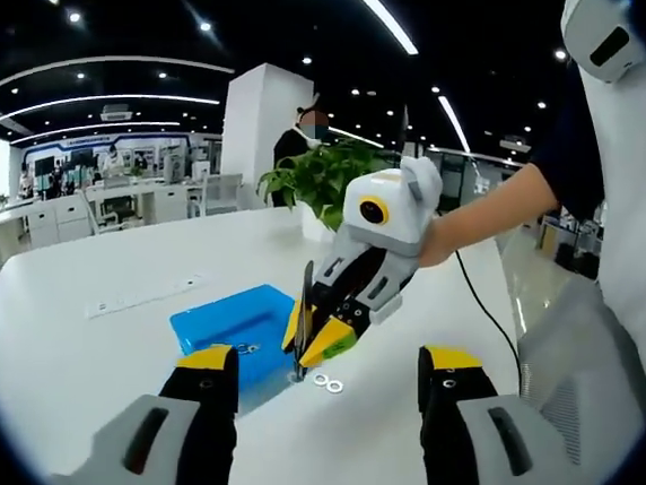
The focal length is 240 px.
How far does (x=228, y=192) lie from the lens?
2.480 meters

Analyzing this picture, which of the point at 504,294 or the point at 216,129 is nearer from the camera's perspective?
the point at 504,294

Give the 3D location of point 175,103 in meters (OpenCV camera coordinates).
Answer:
(-3.206, -2.996, 3.780)

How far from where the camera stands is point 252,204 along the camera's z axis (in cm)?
311.3

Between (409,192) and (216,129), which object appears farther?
(216,129)

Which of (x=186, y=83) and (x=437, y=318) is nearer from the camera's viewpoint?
(x=437, y=318)

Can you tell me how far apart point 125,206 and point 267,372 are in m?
3.599

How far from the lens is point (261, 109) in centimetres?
282.1

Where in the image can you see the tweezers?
[304,291]

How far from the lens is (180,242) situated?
25.72 inches

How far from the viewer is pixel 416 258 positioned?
201mm

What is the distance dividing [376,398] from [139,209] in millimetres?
3616

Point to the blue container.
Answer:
[232, 322]

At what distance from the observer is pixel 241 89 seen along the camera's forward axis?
2966 millimetres

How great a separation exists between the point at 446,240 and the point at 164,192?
259.9 cm

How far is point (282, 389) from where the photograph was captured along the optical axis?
231mm

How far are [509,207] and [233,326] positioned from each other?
0.402 metres

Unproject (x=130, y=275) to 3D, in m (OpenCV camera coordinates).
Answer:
(-0.434, 0.074, 0.404)

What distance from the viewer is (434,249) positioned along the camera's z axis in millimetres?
232
